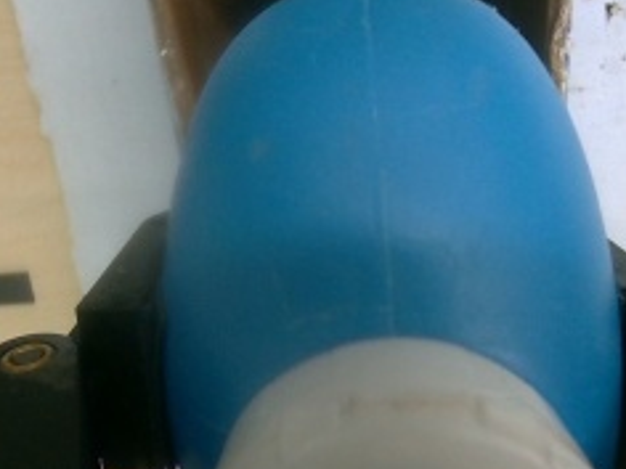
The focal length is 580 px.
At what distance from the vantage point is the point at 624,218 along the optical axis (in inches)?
12.40

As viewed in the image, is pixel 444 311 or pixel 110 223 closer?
pixel 444 311

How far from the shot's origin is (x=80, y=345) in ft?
0.246

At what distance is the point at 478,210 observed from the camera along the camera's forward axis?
0.070m

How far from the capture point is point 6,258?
361mm

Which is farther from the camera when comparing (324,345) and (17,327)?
(17,327)

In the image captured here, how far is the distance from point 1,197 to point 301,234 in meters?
0.339

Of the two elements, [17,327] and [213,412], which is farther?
[17,327]

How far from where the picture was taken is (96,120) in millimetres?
321

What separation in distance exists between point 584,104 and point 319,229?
0.279 meters

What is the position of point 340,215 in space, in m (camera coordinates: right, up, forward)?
(0.003, 0.002, 0.068)

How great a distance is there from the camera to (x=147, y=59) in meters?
0.309

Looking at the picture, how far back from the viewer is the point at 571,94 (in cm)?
29.8

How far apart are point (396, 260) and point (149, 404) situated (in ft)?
0.124

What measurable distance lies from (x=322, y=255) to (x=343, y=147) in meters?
0.014

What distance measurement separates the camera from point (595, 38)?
29.0cm

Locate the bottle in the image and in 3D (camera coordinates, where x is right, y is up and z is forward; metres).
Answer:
(385, 229), at (0.008, 0.001, 0.068)

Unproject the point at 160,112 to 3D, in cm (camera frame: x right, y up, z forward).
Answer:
(-8.4, 6.8, 31.6)
